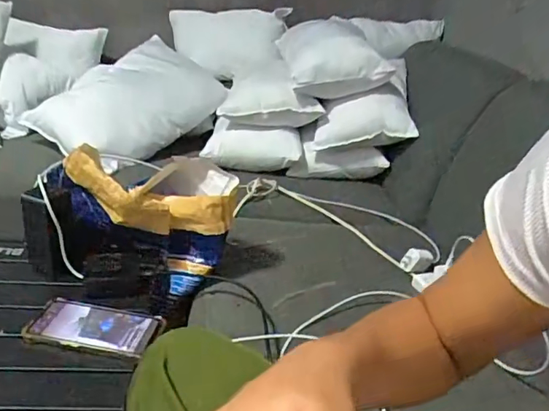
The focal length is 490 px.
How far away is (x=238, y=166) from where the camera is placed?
1.319 meters

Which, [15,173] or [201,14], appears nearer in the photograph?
[15,173]

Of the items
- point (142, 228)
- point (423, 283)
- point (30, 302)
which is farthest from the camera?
point (423, 283)

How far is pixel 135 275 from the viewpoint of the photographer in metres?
0.753

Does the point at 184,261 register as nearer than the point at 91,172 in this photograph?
No

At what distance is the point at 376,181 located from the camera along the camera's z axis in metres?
1.290

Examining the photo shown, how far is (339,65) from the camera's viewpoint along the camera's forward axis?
116.6cm

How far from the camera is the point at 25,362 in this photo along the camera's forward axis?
1.898ft

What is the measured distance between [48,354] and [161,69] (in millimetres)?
980

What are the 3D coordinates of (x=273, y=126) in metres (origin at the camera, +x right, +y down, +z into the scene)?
(-0.005, -0.206, 1.278)

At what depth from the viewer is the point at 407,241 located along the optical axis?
100.3cm

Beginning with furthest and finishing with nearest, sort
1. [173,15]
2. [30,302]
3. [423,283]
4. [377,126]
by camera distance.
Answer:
[173,15], [377,126], [423,283], [30,302]

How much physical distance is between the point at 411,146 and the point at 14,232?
1010 mm

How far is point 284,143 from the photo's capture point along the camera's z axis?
4.324 ft

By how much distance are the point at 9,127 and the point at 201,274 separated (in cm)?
92.3

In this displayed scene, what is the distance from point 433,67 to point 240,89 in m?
0.535

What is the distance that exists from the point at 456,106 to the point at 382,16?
0.390 meters

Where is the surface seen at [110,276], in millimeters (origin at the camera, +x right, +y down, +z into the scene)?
(-248, 107, 726)

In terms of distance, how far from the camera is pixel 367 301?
809mm

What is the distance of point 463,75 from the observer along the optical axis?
1389 millimetres

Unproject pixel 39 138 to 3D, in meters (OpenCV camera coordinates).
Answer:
(-0.617, -0.177, 1.257)

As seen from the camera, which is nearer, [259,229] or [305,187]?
[259,229]

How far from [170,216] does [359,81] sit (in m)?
0.647
